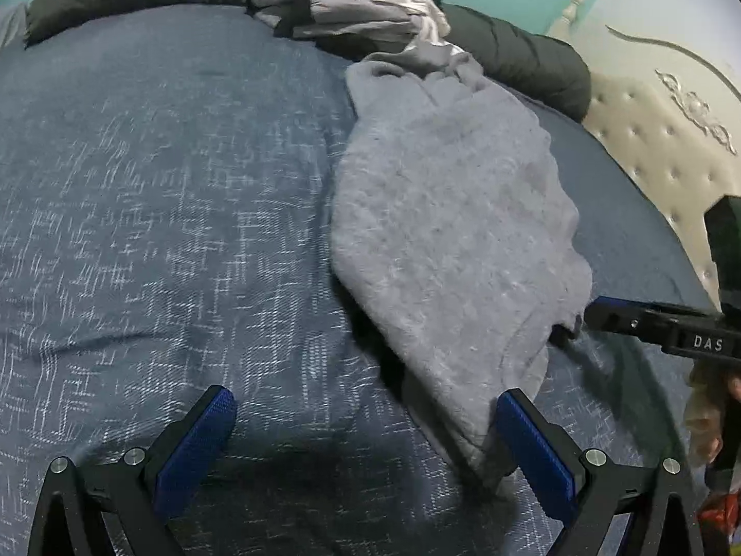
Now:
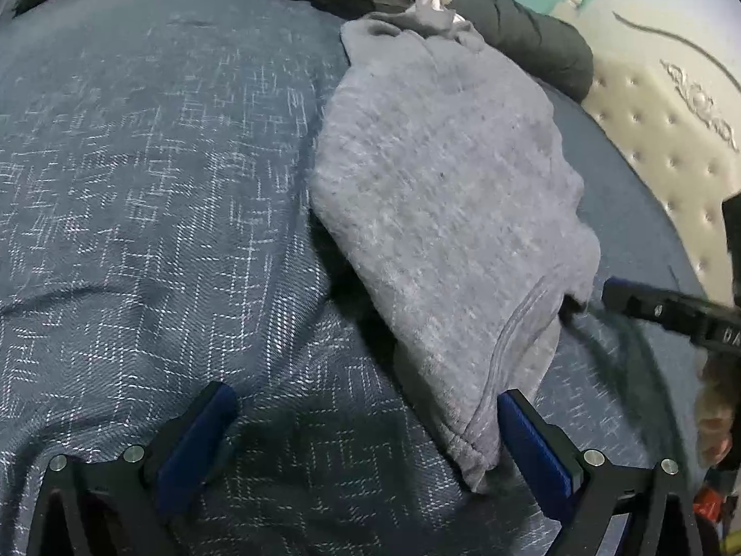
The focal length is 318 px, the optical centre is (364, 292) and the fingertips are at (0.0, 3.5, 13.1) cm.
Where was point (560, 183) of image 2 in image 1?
[552, 221]
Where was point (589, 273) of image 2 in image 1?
[579, 303]
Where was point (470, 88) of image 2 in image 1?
[468, 135]
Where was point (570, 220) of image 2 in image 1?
[561, 256]
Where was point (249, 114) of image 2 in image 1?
[268, 172]
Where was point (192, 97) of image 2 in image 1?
[215, 157]
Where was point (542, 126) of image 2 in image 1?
[535, 165]
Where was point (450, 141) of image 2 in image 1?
[447, 195]
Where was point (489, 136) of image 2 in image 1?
[483, 186]
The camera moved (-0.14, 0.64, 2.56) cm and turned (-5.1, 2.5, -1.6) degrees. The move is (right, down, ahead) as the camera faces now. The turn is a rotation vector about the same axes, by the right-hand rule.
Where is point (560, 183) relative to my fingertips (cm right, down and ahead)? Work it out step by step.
Match in image 1: (552, 221)
Lens distortion: too large to triangulate
Estimated depth ≈ 19.1 cm
Right of the camera ≈ 14.3 cm
Down from the camera ≈ -8.0 cm
From the fingertips = (right, down, depth) - fingertips = (14.3, -8.0, 19.1) - (0.0, 3.5, 13.1) = (14.3, -11.5, 6.0) cm
Is that point where the fingertips would close? no
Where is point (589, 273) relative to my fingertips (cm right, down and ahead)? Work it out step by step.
Match in image 1: (579, 303)
Lens distortion: too large to triangulate
Estimated depth ≈ 16.6 cm
Right of the camera ≈ 14.3 cm
Down from the camera ≈ -1.2 cm
From the fingertips = (right, down, depth) - fingertips = (14.3, -1.2, 16.6) - (0.0, 3.5, 13.1) = (14.3, -4.7, 3.5) cm
Is that point where the fingertips would close? no
